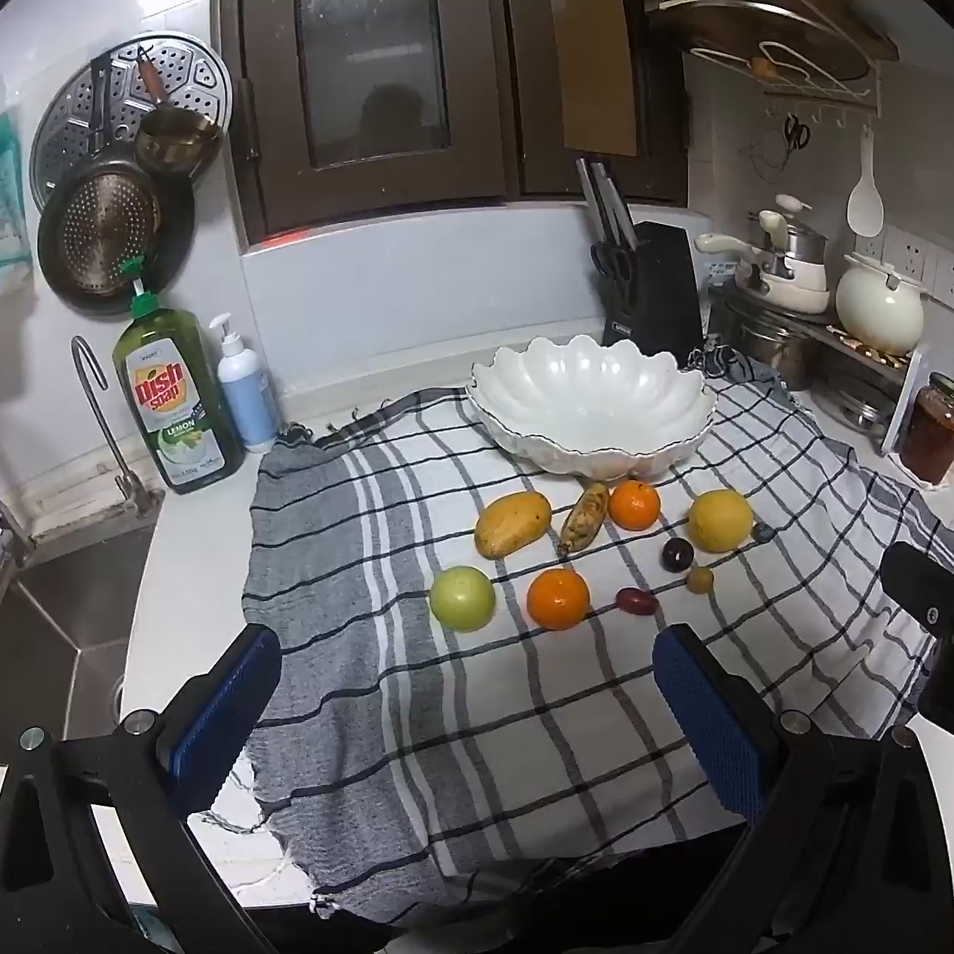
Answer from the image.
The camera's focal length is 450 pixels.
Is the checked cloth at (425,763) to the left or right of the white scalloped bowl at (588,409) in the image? Left.
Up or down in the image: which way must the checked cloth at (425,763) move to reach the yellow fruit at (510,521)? Up.
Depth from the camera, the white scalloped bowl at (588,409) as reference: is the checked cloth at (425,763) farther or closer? Closer.
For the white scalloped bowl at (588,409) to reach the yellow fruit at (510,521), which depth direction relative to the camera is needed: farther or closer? Closer.
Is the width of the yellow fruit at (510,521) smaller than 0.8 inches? No.
